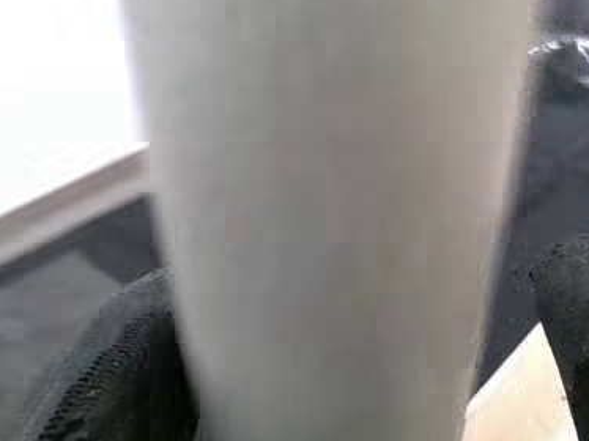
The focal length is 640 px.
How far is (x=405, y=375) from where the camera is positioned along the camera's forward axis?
0.063m

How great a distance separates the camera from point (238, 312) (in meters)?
0.061

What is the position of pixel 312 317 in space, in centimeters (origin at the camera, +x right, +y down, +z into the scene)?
(0.2, 0.9, 6.1)

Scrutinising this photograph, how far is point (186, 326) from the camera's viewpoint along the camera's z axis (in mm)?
68

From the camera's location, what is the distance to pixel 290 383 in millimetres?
64

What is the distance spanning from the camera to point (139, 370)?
0.069 metres

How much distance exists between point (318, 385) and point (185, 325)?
16 mm

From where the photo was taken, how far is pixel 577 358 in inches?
3.05

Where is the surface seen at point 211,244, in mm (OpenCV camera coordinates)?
(-7, 2, 57)

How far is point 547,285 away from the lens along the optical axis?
0.296ft

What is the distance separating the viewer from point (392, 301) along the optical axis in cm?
6.0

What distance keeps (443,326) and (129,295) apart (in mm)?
38

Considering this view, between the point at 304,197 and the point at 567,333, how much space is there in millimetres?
47

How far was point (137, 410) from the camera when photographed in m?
0.069

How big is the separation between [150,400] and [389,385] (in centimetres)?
2.6

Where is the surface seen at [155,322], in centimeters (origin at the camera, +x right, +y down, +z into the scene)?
(-1.5, 1.1, 7.2)
